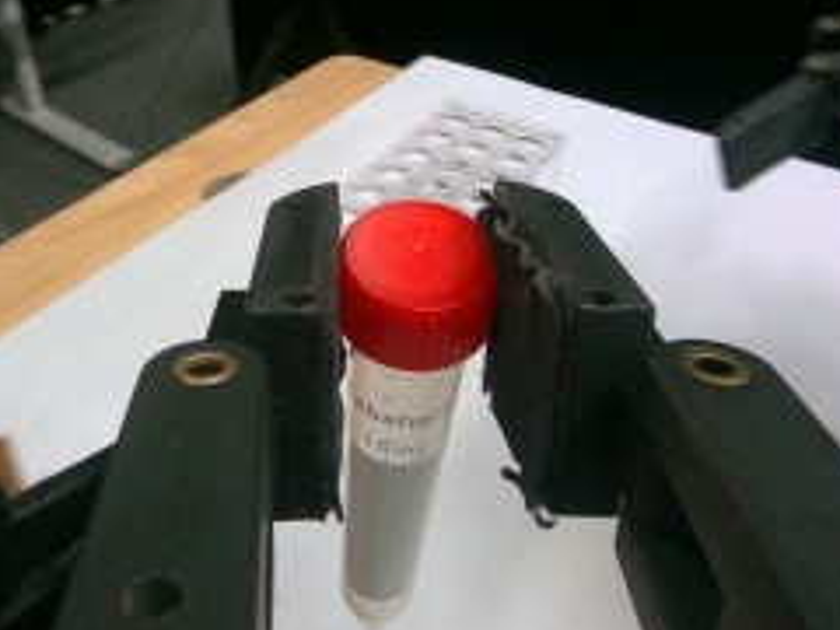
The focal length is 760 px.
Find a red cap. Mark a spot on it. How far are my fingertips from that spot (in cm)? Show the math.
Where the fingertips would meet: pixel (407, 275), depth ~ 11.4 cm
Red cap: pixel (418, 281), depth ~ 9.1 cm
Forward = object depth - fingertip depth = 9.1 - 11.4 = -2.3 cm
Right of the fingertips ~ -0.1 cm
Down from the fingertips ~ -0.1 cm
Distance = sqrt(forward**2 + right**2 + down**2) = sqrt((-2.3)**2 + (-0.1)**2 + (-0.1)**2) = 2.3 cm
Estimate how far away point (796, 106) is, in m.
0.254
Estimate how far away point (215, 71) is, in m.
2.103
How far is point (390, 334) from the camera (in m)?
0.091
